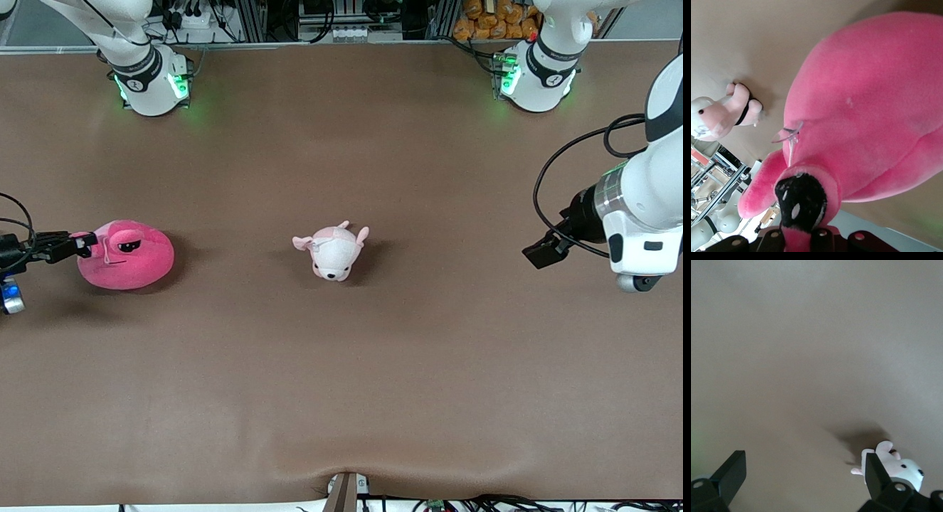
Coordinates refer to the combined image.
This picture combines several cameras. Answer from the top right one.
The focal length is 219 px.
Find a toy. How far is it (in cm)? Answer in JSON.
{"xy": [886, 107], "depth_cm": 15.4}
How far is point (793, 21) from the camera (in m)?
0.298
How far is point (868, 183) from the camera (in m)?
0.153
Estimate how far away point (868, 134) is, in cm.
15.1
